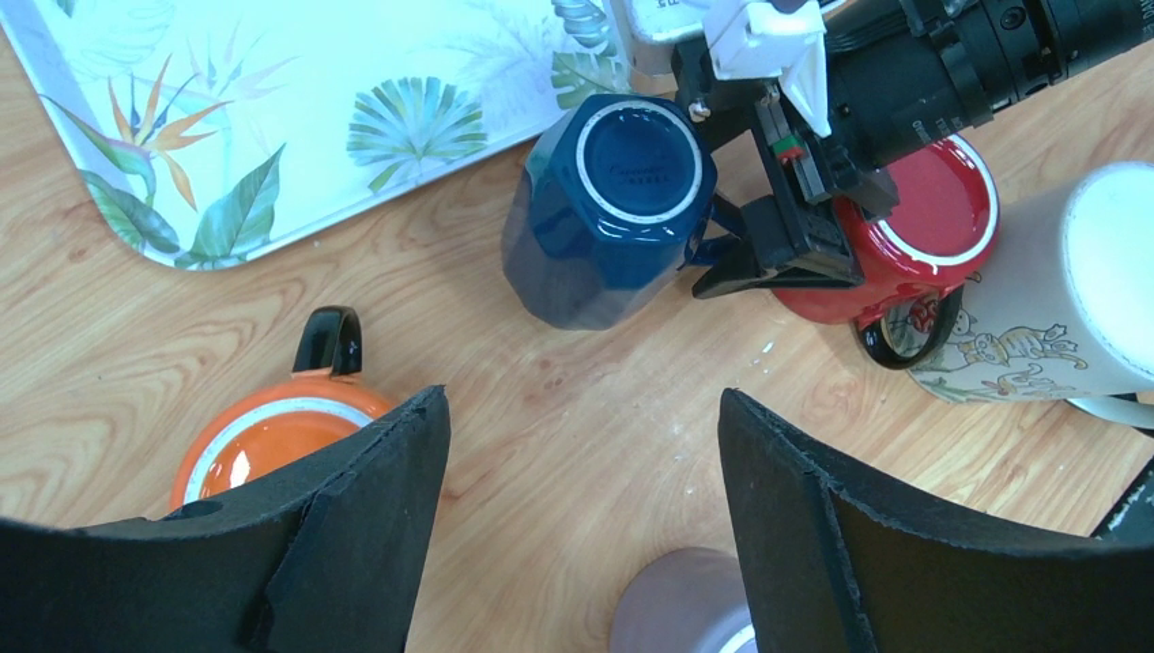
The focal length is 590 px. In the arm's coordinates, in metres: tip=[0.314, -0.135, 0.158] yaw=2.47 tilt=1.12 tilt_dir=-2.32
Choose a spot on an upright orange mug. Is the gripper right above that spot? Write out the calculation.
Upright orange mug: at (266, 433)
Where the gripper would land: (532, 433)
Offset right in the picture ≈ -0.095 m
Offset up in the picture ≈ -0.008 m
Picture right, in the arm's axes = (cos(yaw), sin(yaw)) = (cos(2.47), sin(2.47)) = (-0.783, 0.622)
Picture up, in the arm's axes = (-sin(yaw), cos(yaw)) = (-0.622, -0.783)
Move = offset right × picture right + offset up × picture up = -0.095 × (-0.783, 0.622) + (-0.008) × (-0.622, -0.783) = (0.079, -0.053) m
Target = tip + move = (0.314, -0.135) + (0.079, -0.053) = (0.393, -0.188) m
Distance to move = √(0.079² + (-0.053)²) = 0.095 m
Lined up (within 0.02 m)? 0.095 ≥ 0.02, so no
